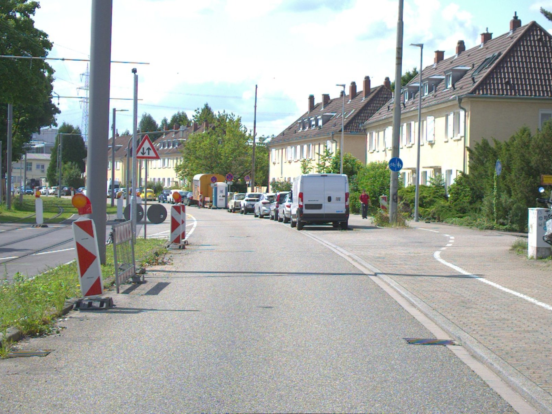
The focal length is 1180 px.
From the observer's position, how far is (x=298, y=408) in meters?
8.35

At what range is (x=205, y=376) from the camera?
9.77 metres

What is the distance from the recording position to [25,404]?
8642mm

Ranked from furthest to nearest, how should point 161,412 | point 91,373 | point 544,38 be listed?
point 544,38, point 91,373, point 161,412

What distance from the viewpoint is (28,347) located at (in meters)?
11.9

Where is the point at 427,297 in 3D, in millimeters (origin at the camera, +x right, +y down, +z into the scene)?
(2149, 1273, 16757)

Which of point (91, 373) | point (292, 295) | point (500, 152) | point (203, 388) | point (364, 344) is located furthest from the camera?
point (500, 152)

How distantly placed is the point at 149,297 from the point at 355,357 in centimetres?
697

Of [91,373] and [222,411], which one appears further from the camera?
[91,373]

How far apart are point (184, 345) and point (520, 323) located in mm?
4143

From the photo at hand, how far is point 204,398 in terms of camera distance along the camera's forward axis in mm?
8559

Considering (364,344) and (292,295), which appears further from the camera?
(292,295)

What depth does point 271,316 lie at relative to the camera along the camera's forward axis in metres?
14.3

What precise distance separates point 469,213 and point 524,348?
4248cm

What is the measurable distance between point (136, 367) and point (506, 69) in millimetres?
49979

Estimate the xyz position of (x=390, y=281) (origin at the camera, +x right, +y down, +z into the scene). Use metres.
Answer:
(1.96, 1.26, 20.17)

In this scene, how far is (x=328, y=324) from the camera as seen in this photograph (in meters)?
13.6

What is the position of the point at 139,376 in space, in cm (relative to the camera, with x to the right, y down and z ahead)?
(-114, 140, 985)

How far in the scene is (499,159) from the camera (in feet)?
175

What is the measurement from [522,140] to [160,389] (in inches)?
1729

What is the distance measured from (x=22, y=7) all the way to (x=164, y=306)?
4770 cm

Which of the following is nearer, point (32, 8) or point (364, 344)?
point (364, 344)

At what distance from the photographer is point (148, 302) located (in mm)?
16778
